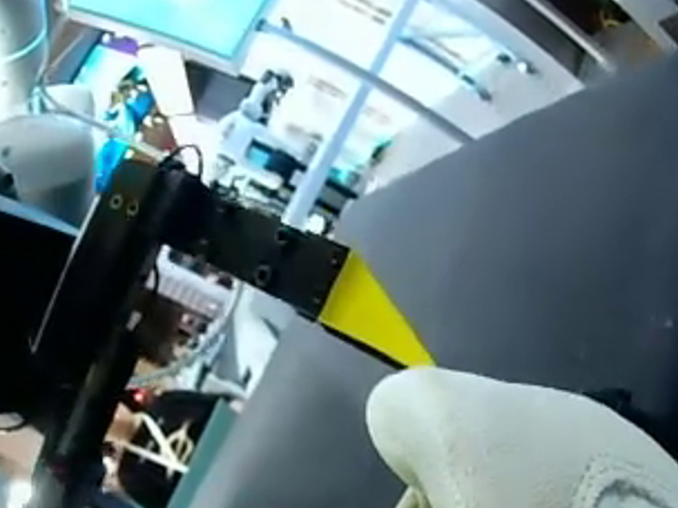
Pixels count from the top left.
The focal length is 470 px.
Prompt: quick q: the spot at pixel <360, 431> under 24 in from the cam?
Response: Yes

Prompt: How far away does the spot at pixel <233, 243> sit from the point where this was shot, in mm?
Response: Approximately 132 mm.

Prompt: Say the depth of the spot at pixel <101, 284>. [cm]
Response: The camera is 12.8 cm from the spot at pixel <101, 284>.

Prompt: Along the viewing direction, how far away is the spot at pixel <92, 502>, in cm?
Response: Around 12.6 cm.

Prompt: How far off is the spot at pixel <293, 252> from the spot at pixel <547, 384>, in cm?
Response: Just about 15.7 cm.

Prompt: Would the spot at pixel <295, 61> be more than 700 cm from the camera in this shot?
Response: No

